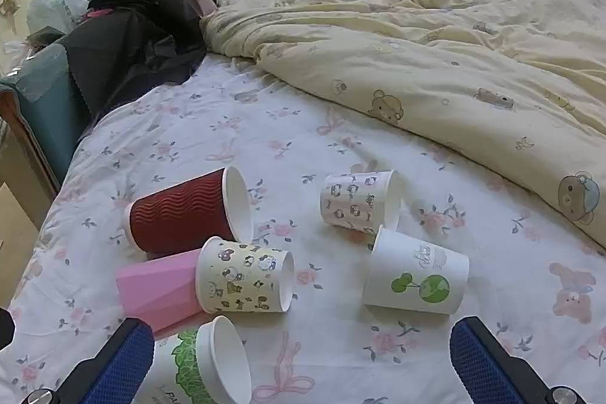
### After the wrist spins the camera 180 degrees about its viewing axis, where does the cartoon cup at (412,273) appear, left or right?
left

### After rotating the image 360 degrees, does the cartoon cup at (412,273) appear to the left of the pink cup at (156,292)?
no

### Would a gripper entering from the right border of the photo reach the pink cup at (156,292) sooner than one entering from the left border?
no

